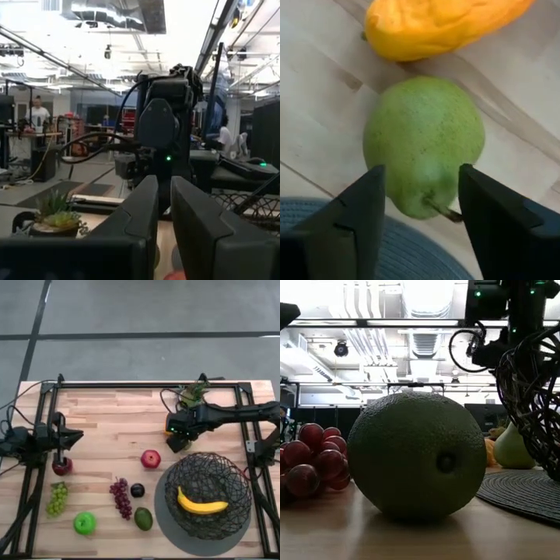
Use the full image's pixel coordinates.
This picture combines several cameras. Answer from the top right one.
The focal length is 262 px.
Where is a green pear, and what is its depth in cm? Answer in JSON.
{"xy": [424, 144], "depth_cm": 13.4}
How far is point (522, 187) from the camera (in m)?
0.217
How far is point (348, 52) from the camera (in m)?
0.196
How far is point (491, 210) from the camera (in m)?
0.079
